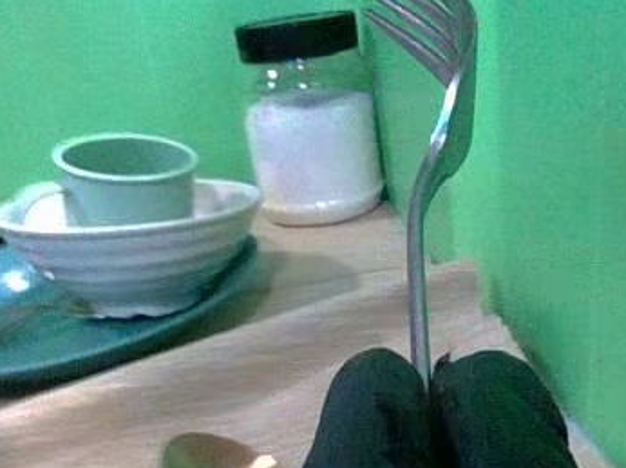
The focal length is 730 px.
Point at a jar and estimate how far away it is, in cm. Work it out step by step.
Location: (310, 121)
Opposite edges: (245, 127), (372, 112)
Size in the image = sqrt((372 - 245)^2 + (127 - 112)^2) = 128 px
Physical size: about 9.8 cm
Distance = focal length * physical size / size in the image = 730 * 9.8 / 128 = 55.9 cm
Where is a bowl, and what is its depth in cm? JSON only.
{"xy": [149, 268], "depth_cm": 39.7}
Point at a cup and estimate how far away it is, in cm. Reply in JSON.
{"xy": [122, 177], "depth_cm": 39.8}
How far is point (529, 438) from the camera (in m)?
0.073
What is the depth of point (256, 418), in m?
0.315
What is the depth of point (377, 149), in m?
0.573
